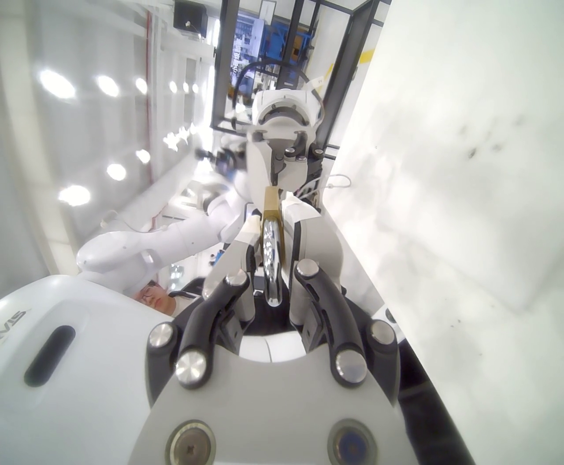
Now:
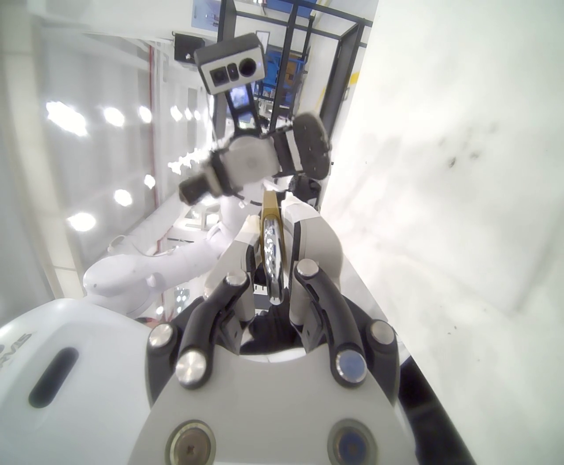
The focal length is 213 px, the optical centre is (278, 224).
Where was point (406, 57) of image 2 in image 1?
[428, 37]
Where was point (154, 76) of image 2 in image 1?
[152, 44]
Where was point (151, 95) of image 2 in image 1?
[147, 64]
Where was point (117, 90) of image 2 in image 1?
[112, 58]
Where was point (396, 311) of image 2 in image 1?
[397, 300]
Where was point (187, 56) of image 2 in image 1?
[187, 23]
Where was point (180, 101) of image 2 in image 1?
[178, 72]
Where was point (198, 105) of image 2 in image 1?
[197, 76]
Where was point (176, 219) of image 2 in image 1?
[171, 197]
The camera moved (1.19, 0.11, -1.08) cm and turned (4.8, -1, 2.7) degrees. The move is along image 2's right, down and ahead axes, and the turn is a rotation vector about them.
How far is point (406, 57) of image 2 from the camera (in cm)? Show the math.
In image 1: (428, 37)
Lens distortion: too large to triangulate
Depth ≈ 31.4 cm
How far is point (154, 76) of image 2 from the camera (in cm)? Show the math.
In image 1: (152, 44)
Lens distortion: too large to triangulate
Depth ≈ 411.4 cm
